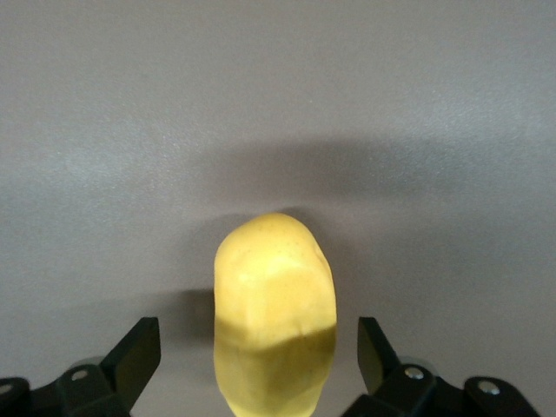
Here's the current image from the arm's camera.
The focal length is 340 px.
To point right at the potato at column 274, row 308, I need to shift 8 millimetres right and 31 millimetres up.
